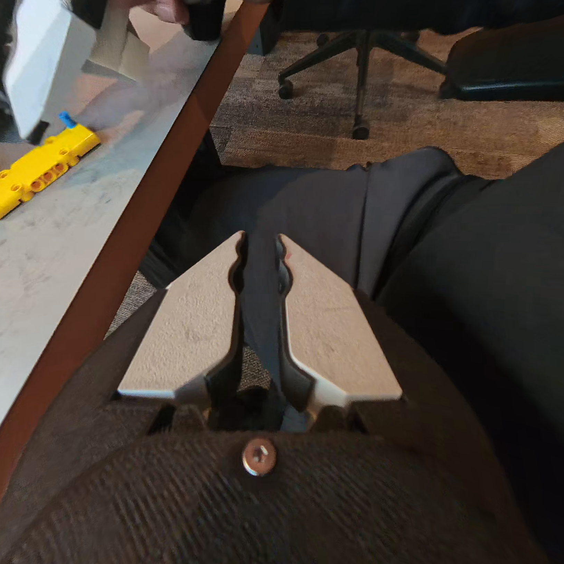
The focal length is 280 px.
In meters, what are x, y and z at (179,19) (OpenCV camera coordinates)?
(-0.066, -0.168, 0.160)

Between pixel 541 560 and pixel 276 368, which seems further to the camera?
pixel 276 368

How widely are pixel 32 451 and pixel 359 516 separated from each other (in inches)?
2.40

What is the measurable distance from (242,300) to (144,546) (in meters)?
0.182

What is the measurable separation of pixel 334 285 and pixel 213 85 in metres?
0.191

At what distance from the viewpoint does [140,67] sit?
0.469 feet

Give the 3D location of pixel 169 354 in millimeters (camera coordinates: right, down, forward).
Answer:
(-30, 19, 72)

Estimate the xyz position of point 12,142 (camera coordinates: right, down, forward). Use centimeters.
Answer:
(-18.1, -9.4, 16.6)

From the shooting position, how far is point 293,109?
3.659 ft

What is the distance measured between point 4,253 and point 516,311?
23.5 centimetres

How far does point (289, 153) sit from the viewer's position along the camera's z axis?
1.033m

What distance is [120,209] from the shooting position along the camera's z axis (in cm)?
14.0

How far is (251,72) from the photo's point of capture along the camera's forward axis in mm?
1225

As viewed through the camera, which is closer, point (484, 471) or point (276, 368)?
point (484, 471)

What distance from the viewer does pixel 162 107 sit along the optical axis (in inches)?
6.65

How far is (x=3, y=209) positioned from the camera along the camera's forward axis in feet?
0.457

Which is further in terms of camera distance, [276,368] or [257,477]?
[276,368]

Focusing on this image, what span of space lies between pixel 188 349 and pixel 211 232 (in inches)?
7.27

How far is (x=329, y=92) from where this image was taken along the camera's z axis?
1.134 meters

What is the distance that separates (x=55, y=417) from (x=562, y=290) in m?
0.155

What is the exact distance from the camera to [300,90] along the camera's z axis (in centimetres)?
115.5
